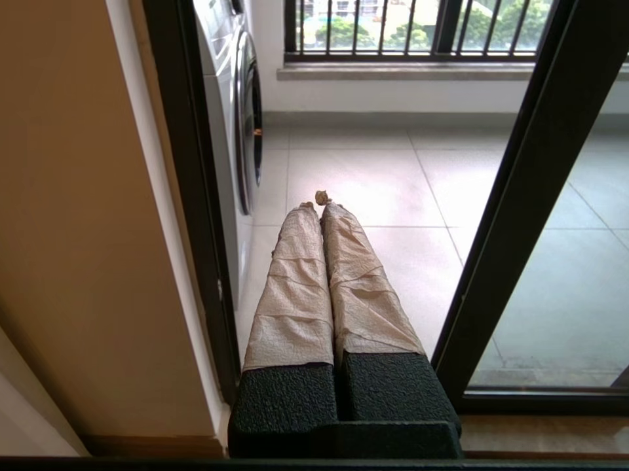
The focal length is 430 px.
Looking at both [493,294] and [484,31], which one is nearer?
[493,294]

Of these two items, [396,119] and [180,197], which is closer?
[180,197]

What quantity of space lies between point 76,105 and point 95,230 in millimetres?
174

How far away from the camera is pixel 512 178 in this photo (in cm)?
59.6

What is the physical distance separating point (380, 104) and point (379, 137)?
22.4cm

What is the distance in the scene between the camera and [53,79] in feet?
1.372

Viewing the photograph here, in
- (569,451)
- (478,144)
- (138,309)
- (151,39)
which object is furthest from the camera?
(478,144)

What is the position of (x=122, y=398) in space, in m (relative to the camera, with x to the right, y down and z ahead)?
(-0.373, 0.318, 0.796)

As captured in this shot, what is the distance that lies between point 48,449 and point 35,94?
62.9 centimetres

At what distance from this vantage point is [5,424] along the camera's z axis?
62.9 cm

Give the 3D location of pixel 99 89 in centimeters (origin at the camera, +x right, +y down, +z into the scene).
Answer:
(-22.2, -15.1, 42.7)

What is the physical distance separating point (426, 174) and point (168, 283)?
1.463 m

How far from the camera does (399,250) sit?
1506 mm

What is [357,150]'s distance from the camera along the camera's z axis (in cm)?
197.3

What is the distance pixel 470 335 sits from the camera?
2.678ft

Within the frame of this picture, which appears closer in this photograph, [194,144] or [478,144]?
[194,144]

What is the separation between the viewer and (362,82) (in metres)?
2.104

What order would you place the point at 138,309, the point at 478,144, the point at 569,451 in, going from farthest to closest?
the point at 478,144, the point at 569,451, the point at 138,309

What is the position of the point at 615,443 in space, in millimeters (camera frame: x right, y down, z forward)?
(669, 466, 987)

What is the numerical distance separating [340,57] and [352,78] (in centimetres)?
16.2

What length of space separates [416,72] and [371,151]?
1.499ft

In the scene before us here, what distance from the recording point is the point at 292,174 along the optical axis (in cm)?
185.1

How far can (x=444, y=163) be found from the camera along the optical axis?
1.914 meters
